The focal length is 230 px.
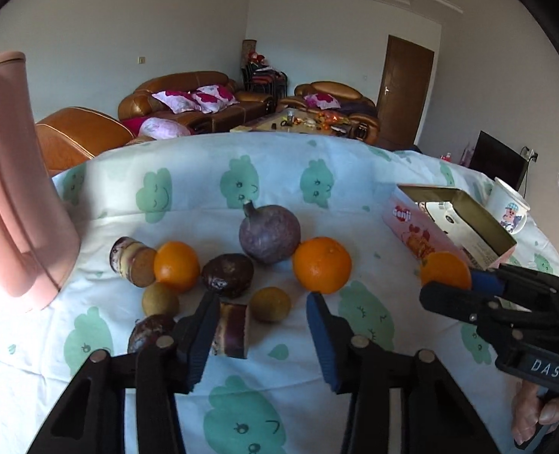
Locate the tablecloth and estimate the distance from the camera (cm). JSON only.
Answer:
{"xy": [239, 428], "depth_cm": 9.1}

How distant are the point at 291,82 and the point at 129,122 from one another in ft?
11.646

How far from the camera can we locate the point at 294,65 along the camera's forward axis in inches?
138.01

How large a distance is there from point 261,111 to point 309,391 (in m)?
3.282

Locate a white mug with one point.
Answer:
[505, 211]

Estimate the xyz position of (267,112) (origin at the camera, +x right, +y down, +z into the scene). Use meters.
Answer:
(-0.147, -1.693, 3.146)

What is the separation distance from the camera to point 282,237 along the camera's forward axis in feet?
0.560

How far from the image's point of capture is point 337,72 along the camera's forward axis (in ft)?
11.134

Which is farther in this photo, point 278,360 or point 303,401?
point 278,360

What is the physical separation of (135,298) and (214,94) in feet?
9.397

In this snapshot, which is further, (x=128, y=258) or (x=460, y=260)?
(x=128, y=258)

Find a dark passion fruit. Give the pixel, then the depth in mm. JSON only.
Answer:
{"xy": [227, 274], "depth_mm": 153}

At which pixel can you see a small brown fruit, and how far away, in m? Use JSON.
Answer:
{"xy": [270, 304], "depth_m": 0.145}

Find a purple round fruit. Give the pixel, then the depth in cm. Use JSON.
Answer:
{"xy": [270, 233], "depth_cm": 16.8}

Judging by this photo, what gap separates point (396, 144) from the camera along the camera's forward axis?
380.2 centimetres

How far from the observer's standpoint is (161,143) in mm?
237

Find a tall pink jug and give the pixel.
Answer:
(7, 192)

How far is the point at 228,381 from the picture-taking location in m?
0.114

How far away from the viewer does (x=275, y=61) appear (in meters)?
3.532

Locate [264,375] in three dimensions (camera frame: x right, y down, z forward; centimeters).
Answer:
(-0.8, 9.0, 12.1)

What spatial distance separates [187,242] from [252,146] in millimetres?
131

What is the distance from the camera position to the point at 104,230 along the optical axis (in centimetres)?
19.4

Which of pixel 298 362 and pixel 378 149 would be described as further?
pixel 378 149
